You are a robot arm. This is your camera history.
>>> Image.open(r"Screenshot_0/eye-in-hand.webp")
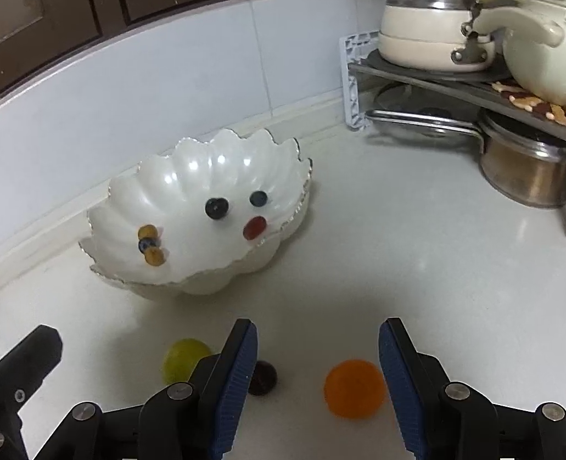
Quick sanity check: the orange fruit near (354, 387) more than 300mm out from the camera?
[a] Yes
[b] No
[b]

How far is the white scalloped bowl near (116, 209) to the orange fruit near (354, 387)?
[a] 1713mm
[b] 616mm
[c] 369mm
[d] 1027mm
[c]

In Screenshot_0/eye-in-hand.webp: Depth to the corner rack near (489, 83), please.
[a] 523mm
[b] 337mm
[b]

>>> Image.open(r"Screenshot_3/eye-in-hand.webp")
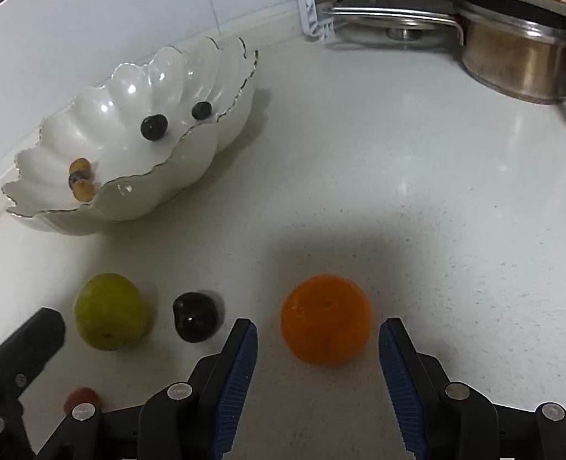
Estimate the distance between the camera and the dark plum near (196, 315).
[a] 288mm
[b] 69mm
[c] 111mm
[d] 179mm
[d]

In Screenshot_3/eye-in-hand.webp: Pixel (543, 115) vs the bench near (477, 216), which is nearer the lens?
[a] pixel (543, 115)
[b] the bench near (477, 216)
[b]

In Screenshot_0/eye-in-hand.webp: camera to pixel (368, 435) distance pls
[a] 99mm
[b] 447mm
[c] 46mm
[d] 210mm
[d]

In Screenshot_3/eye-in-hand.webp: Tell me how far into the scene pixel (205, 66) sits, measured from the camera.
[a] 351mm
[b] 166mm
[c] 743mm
[a]

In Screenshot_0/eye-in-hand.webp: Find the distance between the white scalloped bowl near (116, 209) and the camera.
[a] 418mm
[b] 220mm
[a]

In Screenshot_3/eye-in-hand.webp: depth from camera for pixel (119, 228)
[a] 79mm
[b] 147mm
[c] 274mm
[c]

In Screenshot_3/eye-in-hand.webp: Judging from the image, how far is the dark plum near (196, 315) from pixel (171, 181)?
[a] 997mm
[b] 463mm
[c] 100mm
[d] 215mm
[c]

